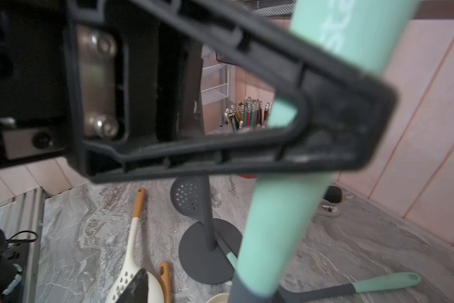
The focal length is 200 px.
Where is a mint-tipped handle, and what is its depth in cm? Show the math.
Location: (399, 280)
Edges: (353, 285), (420, 278)
Size in pixels = √((420 - 353)² + (285 - 278)²) = 67 px
Physical size ≈ 11.3 cm
Distance = focal length · physical size / size in pixels = 200 · 11.3 / 67 = 33.7 cm
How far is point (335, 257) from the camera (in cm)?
38.6
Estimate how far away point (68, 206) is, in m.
0.582
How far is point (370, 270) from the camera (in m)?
0.360
